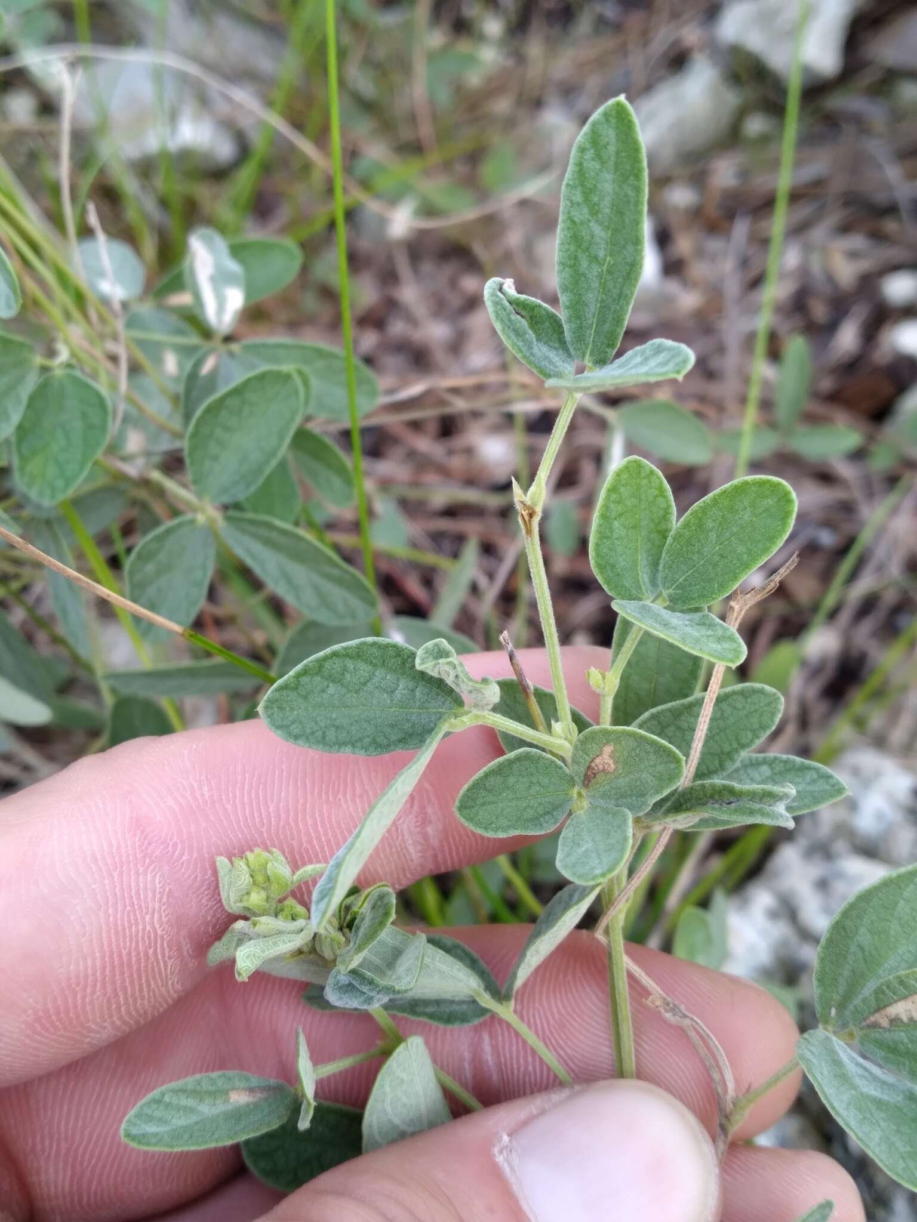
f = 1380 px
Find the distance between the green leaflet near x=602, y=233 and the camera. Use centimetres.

11.8

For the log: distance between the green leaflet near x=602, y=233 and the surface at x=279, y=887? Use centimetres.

6.7

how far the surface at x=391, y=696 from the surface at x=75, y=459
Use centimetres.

5.1

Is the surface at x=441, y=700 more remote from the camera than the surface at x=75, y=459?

No

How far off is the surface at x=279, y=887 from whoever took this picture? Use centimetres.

13.1

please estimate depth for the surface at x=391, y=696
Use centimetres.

12.6

